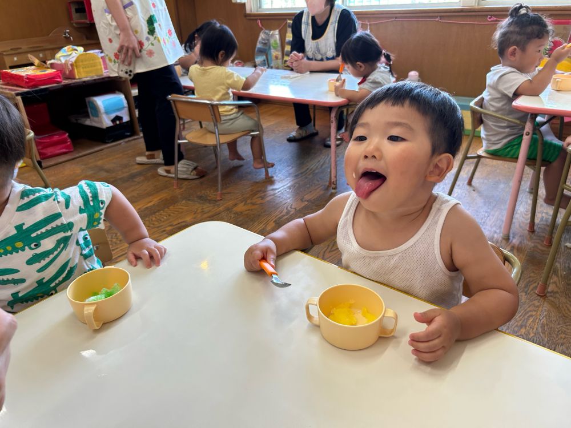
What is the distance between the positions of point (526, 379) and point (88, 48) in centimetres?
536

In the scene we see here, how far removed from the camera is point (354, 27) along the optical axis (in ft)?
11.8

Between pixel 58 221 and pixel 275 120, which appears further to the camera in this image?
pixel 275 120

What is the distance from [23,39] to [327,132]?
3230 millimetres

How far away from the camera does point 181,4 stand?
224 inches

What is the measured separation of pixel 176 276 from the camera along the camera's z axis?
0.85m

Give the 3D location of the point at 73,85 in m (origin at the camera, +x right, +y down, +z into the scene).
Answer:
(-1.88, -1.14, 3.74)

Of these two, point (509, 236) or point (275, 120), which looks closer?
point (509, 236)

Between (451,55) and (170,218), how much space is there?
10.3 feet

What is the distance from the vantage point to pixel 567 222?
5.64 ft

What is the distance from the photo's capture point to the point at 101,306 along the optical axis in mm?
707

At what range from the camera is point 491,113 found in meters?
2.15

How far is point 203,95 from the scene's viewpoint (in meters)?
3.06

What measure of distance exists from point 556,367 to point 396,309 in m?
0.24

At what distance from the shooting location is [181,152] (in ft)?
11.9

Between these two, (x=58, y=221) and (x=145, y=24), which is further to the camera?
(x=145, y=24)

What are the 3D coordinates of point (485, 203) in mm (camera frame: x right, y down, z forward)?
(1280, -68, 2699)

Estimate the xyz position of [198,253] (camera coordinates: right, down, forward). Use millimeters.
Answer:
(-190, 87, 917)

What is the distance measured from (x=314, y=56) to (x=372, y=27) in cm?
109

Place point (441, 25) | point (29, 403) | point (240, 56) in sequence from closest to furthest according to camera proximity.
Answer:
point (29, 403), point (441, 25), point (240, 56)

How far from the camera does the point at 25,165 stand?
11.7 feet

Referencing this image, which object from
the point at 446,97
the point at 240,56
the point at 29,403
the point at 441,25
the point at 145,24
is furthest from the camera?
the point at 240,56

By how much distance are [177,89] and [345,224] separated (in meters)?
2.54
